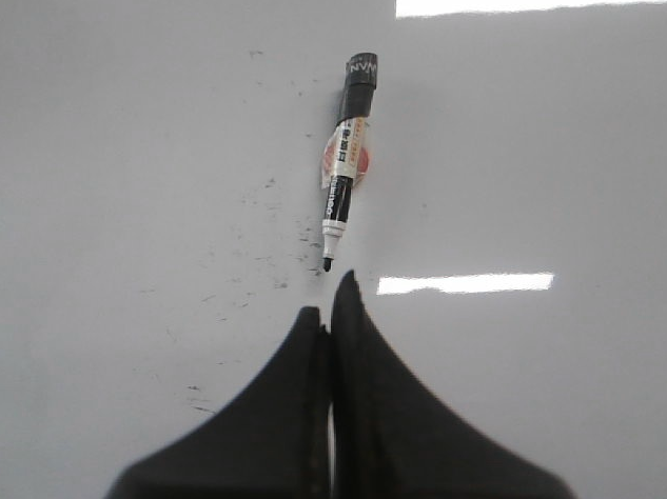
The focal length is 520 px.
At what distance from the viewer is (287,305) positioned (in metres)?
0.331

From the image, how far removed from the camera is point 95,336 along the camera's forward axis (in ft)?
1.090

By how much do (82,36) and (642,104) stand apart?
387mm

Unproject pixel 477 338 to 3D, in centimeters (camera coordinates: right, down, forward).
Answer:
(9.0, 5.5, 32.6)

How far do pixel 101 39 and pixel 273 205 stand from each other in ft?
0.566

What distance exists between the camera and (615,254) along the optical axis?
1.083 ft

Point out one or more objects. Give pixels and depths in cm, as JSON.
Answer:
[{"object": "black marker", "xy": [345, 165], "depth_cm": 31.7}]

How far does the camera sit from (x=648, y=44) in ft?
1.144

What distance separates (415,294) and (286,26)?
0.677 ft

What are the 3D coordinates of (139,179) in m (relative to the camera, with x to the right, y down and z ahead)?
(-0.130, -0.047, 0.346)

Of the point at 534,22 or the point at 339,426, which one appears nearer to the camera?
the point at 339,426

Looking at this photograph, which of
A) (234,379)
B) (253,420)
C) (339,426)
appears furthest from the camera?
(234,379)

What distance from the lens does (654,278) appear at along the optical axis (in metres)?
0.327

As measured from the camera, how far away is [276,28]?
35.9 cm

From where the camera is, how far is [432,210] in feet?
1.109

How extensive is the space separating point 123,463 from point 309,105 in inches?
10.01

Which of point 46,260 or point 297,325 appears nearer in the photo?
point 297,325

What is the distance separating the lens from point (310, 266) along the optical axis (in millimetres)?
335
